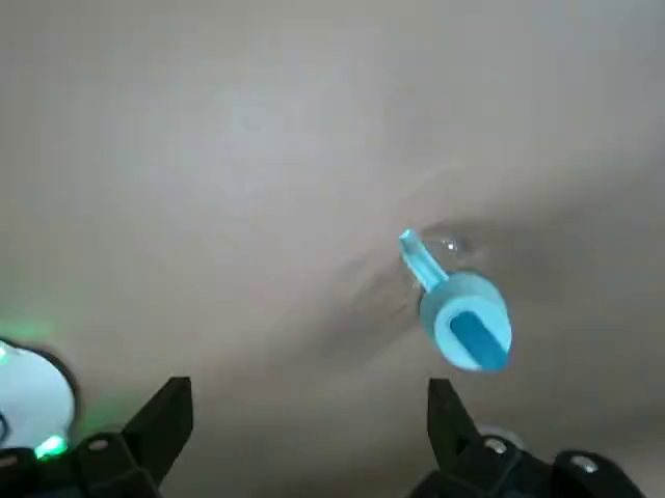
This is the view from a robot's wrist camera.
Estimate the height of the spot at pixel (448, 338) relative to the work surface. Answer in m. 0.192
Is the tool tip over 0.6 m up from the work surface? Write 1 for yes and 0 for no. 0.
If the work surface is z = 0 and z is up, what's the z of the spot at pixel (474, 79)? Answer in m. 0.000
